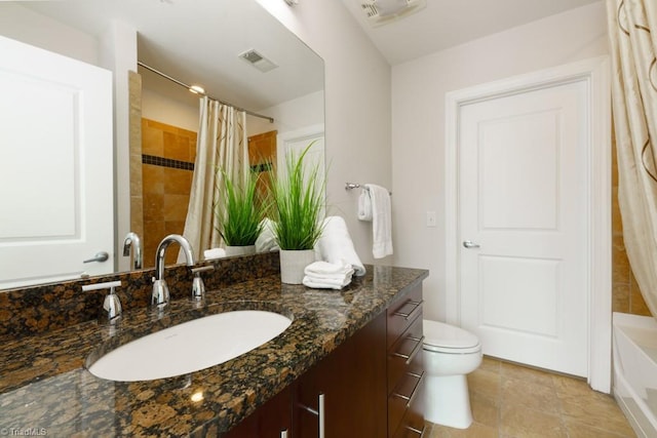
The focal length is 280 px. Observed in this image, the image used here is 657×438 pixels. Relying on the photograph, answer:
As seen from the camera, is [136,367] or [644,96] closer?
[136,367]

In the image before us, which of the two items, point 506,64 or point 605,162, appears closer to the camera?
point 605,162

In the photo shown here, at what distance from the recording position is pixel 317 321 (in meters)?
0.71

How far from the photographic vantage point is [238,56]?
1.15 metres

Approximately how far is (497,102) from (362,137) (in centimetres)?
103

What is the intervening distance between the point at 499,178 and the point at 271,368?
213 cm

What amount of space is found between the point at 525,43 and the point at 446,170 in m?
0.95

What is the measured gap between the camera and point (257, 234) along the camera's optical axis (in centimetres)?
121

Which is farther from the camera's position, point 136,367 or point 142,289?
point 142,289

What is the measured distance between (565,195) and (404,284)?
152cm

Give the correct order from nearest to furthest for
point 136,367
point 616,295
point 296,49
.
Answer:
point 136,367 → point 296,49 → point 616,295

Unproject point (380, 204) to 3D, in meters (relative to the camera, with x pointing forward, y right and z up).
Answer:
(1.93, 0.35, 0.10)

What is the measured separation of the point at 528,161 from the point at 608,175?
42 cm

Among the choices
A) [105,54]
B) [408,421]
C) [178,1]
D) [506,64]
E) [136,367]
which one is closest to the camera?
[136,367]

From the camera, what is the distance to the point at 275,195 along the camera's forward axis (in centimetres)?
120

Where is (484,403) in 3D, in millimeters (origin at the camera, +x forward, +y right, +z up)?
(1632, 892, -1059)

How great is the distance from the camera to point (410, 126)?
2.32 metres

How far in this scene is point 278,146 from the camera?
130 centimetres

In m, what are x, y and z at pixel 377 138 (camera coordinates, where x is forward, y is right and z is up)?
(2.15, 0.37, 0.60)

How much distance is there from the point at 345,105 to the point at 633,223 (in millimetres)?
1547

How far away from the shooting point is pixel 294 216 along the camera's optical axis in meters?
1.11

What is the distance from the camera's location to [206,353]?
28.6 inches

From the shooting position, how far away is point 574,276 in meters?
1.83
